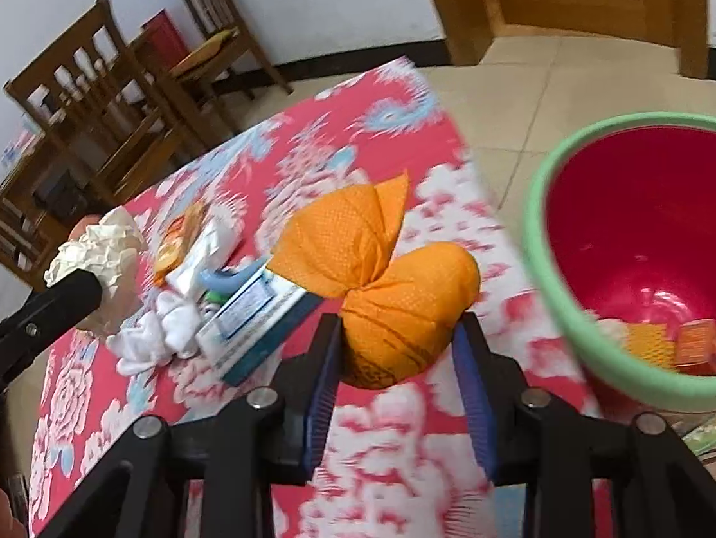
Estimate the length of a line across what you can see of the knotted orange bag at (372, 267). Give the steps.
True size ~ 6.3 cm
Edge pixels: (323, 195), (436, 361)
Apparent size = sqrt((436 - 323)**2 + (361 - 195)**2) = 201 px
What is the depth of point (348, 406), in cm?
20.6
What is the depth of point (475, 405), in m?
0.087
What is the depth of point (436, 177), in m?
0.298
